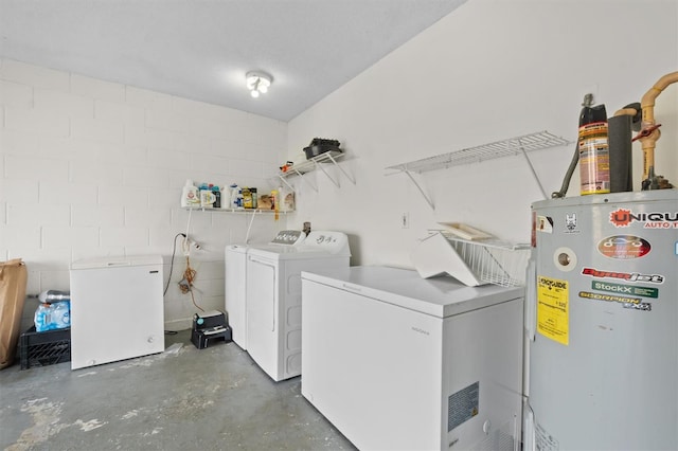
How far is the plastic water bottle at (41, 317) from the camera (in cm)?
241.8
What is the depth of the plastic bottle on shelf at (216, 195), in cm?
327.0
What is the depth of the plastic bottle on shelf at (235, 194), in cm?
332.0
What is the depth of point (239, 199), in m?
3.361
